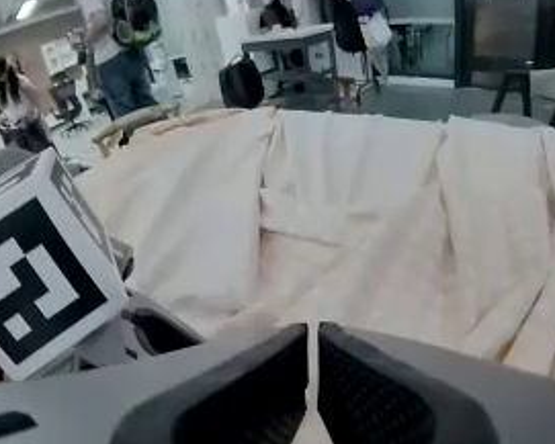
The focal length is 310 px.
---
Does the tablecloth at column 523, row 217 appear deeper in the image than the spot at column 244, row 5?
no

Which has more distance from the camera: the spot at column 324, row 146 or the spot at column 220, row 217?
the spot at column 324, row 146

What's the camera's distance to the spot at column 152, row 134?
704 mm

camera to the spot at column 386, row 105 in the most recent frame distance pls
2497 mm

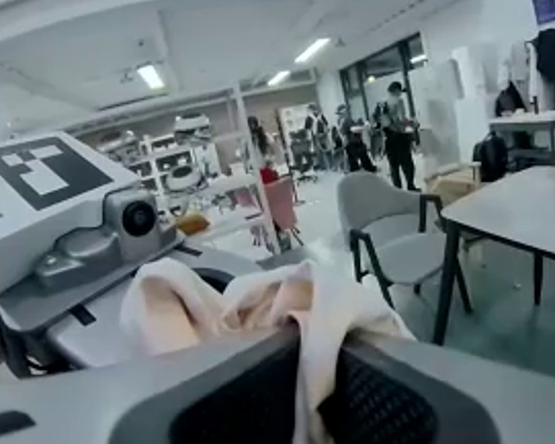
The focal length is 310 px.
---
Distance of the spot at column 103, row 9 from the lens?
2003 mm

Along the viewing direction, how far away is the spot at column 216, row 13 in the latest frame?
2979 mm

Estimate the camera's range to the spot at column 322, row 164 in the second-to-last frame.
455 mm

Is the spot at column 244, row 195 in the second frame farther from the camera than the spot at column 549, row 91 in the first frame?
yes

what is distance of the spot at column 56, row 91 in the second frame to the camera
3942 mm

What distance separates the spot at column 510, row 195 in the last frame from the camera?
844 mm

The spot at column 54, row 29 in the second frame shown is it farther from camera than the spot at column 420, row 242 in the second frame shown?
yes

